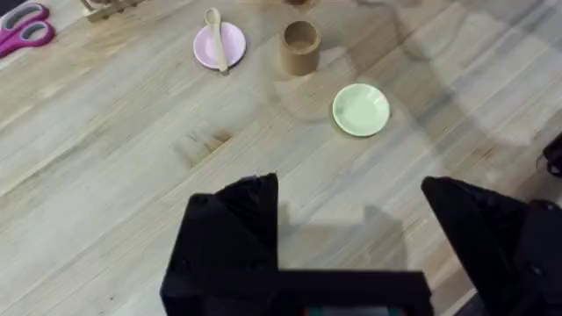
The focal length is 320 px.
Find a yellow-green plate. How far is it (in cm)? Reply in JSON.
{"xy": [360, 111], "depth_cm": 45.7}
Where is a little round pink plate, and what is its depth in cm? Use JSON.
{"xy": [230, 44], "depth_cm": 48.8}
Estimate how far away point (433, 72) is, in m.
0.473
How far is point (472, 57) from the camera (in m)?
0.477
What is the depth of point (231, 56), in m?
0.482
